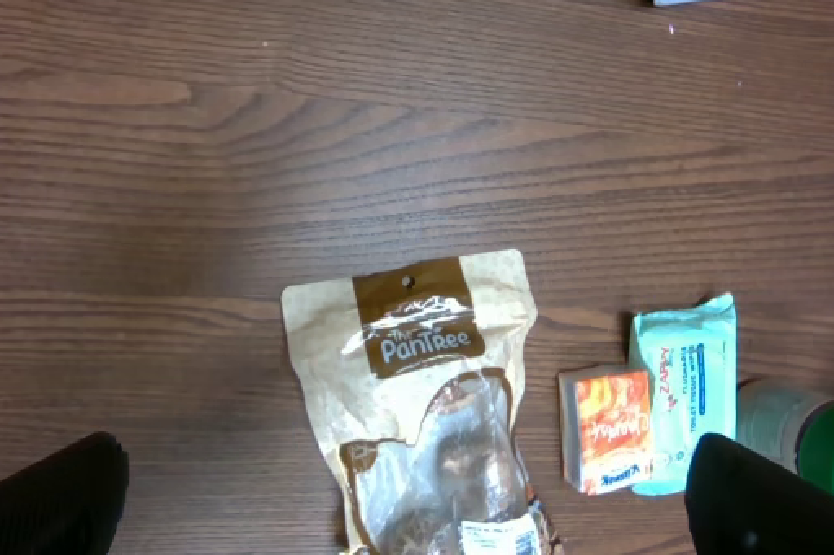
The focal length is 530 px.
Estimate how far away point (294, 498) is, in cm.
32.4
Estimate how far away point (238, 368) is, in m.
0.313
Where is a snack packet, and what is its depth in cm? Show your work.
Position in the image: (404, 334)
Edge pixels: (315, 435), (517, 410)
Size in the image = √((517 − 315)² + (435 − 410)²) = 204 px
Physical size ≈ 12.7 cm
Distance from the camera = focal length × physical size / size in the image = 530 × 12.7 / 204 = 33.0 cm
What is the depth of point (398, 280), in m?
0.323
